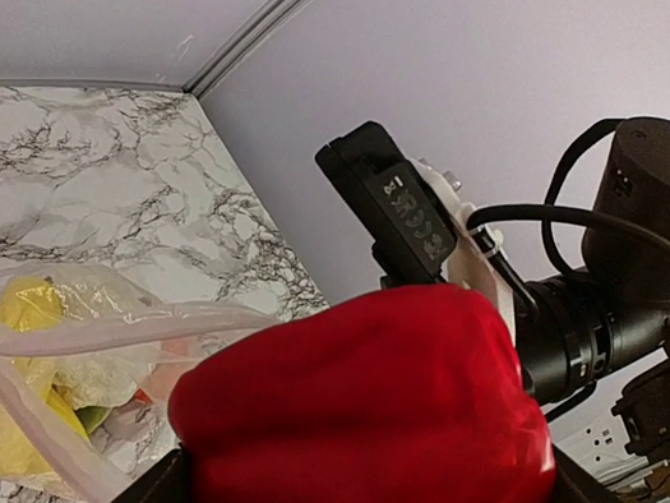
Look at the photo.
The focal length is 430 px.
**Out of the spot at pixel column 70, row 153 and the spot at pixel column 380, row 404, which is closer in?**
the spot at pixel column 380, row 404

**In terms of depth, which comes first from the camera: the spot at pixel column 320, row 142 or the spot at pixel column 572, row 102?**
the spot at pixel column 572, row 102

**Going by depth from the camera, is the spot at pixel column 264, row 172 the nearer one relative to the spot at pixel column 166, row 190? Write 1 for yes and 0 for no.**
0

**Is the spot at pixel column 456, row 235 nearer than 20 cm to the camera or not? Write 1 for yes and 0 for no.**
1

